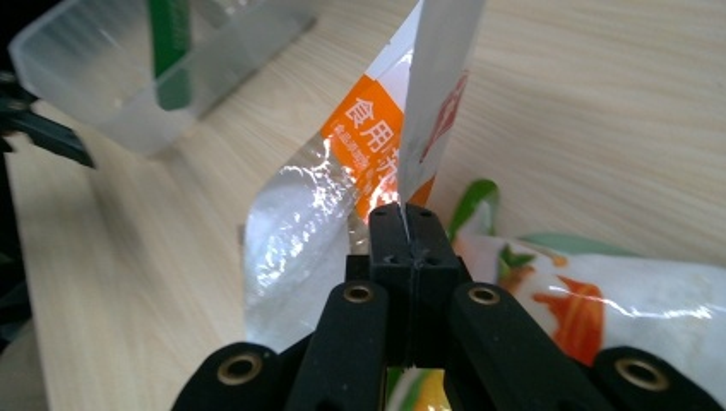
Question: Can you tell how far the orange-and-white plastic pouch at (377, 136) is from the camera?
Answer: 13.5 centimetres

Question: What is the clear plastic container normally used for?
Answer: It is normally used for holding or storing items.

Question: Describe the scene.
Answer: A black gripper is holding a plastic packet with an orange label bearing white Chinese characters over a pale wood-grain table. Another shiny, mostly white package with orange and green printing lies to the right. A clear plastic container with a green object in it sits at the upper left.

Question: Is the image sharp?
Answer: No, it's somewhat soft and blurry.

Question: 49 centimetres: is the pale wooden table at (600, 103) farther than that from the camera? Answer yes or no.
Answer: no

